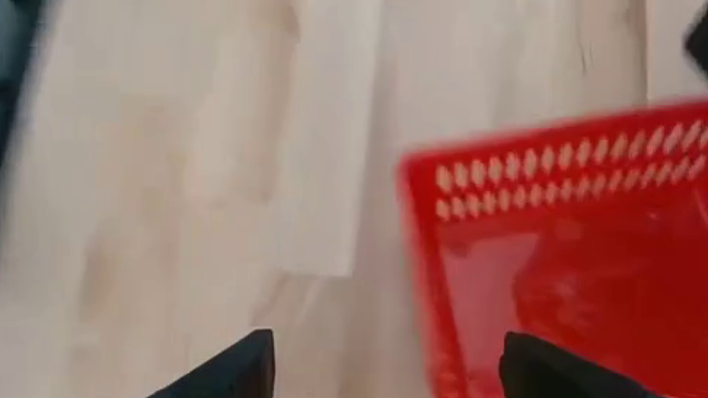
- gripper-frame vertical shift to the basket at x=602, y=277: down: 2.8 cm
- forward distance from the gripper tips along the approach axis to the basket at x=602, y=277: 11.2 cm
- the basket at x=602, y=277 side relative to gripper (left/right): right
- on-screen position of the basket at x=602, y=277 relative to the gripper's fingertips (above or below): above
